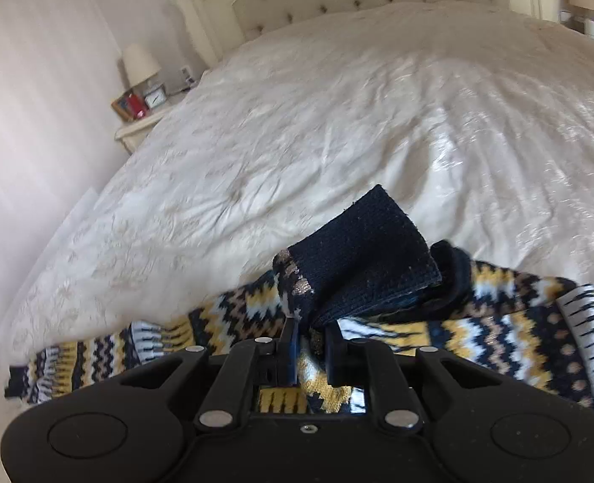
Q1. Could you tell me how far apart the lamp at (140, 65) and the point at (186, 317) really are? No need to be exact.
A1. Estimated: 62 inches.

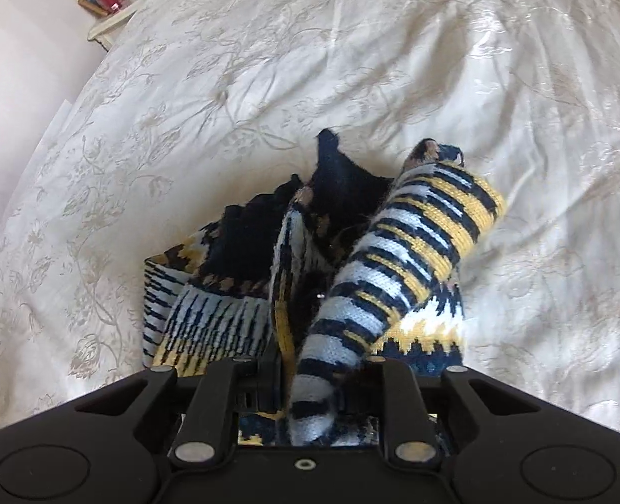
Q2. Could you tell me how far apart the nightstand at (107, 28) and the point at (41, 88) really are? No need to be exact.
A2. Estimated: 15 inches.

